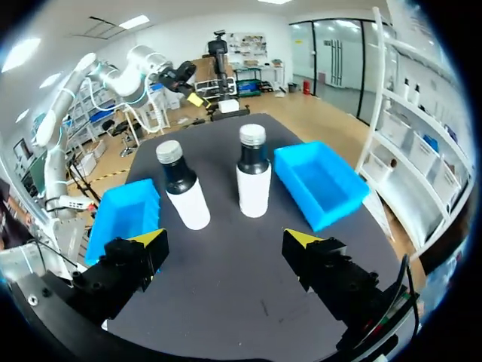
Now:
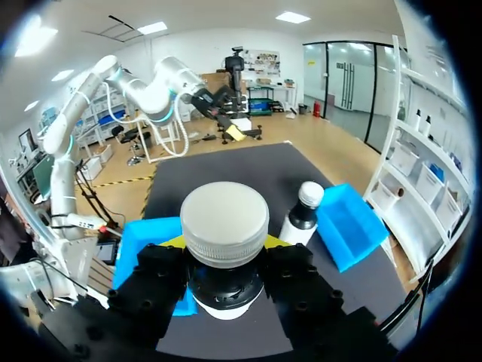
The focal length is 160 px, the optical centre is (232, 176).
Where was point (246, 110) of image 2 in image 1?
[234, 92]
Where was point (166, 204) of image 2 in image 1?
[143, 175]
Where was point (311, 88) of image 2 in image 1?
[300, 67]
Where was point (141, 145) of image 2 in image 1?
[132, 136]
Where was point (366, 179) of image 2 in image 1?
[357, 152]
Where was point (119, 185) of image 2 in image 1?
[113, 177]
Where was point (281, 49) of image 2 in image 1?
[266, 30]
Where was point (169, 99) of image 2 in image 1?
[140, 81]
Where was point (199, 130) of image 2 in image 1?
[189, 116]
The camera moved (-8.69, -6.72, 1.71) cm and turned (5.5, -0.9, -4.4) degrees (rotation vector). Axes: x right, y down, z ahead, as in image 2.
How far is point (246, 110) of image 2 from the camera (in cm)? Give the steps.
Same point in image 1: (234, 92)
Lens distortion: too large to triangulate
Estimated depth ≈ 359.5 cm
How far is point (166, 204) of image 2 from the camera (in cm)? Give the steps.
Same point in image 1: (143, 175)
Lens distortion: too large to triangulate
Estimated depth ≈ 48.7 cm
